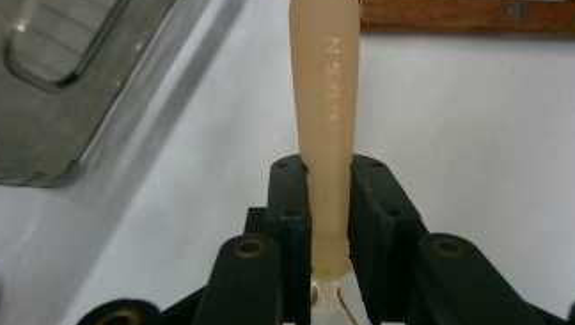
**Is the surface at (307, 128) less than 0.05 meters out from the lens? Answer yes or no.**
no

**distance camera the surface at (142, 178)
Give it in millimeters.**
The depth is 146 millimeters.

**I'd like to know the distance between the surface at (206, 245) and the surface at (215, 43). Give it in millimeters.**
Roughly 78 millimeters in a straight line.

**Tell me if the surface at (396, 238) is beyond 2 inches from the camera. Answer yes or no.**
yes

